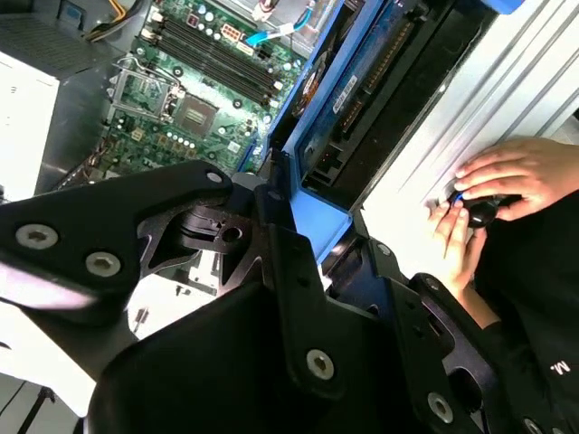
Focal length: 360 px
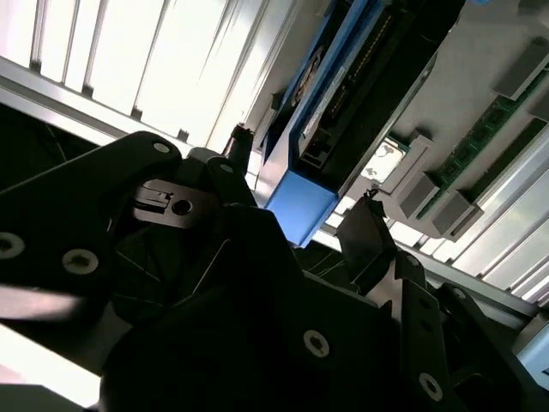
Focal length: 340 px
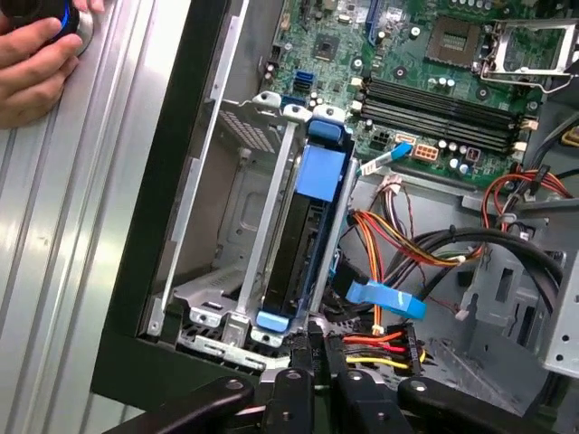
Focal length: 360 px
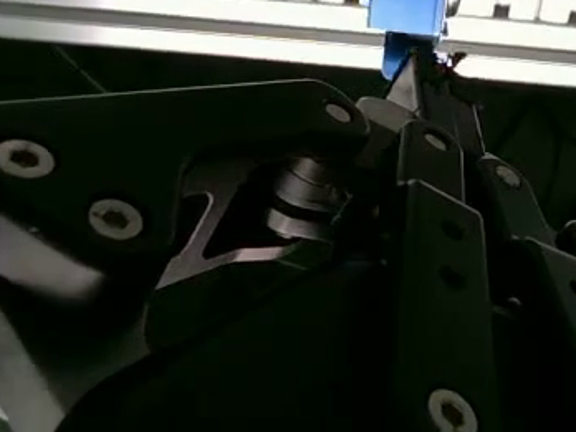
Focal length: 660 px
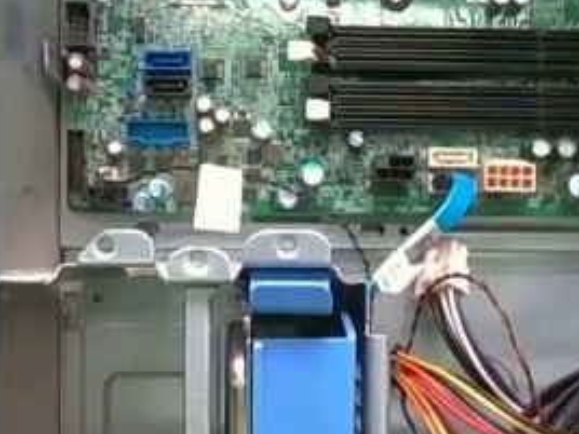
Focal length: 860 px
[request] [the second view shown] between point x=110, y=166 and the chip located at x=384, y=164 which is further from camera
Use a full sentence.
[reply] Of point x=110, y=166 and the chip located at x=384, y=164, the one sitting further away is the chip located at x=384, y=164.
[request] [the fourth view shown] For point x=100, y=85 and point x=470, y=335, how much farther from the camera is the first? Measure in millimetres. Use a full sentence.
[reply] From the camera, point x=100, y=85 is more distant than point x=470, y=335 by 1271 mm.
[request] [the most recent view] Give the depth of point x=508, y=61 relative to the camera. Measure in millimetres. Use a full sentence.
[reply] The distance between the lens and point x=508, y=61 is 311 mm.
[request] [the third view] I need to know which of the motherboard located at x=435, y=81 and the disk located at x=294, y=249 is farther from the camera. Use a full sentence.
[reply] Between the motherboard located at x=435, y=81 and the disk located at x=294, y=249, the object deeper in the scene is the motherboard.
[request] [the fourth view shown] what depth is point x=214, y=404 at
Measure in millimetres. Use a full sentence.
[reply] The photo places point x=214, y=404 at a depth of 67 mm.
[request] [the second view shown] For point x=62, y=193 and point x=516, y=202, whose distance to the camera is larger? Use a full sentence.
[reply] Between point x=62, y=193 and point x=516, y=202, the one lying at greater depth is point x=516, y=202.
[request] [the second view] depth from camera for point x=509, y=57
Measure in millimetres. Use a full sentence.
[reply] Point x=509, y=57 is at a depth of 232 mm.
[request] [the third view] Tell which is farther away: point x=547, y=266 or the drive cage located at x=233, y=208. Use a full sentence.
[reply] Between the drive cage located at x=233, y=208 and point x=547, y=266, the one that lies farther from the camera is the drive cage located at x=233, y=208.
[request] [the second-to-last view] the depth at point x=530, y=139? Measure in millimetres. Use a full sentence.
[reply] The photo places point x=530, y=139 at a depth of 1264 mm.
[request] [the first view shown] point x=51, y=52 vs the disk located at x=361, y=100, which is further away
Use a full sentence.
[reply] For point x=51, y=52 versus the disk located at x=361, y=100, the deeper object is point x=51, y=52.
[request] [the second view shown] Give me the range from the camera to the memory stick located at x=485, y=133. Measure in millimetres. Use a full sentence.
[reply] The distance between the lens and the memory stick located at x=485, y=133 is 240 mm.
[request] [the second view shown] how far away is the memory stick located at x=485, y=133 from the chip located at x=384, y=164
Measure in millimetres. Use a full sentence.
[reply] The real-world distance between the chip located at x=384, y=164 and the memory stick located at x=485, y=133 is approximately 72 mm.
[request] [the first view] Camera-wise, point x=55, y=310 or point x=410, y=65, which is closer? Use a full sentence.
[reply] Point x=55, y=310 and point x=410, y=65 differ in depth, and the closer of them is point x=55, y=310.
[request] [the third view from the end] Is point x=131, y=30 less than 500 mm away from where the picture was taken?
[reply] Yes.
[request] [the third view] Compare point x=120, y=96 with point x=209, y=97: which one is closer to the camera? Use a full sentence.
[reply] Comparing point x=120, y=96 with point x=209, y=97, the nearer to the camera is point x=209, y=97.
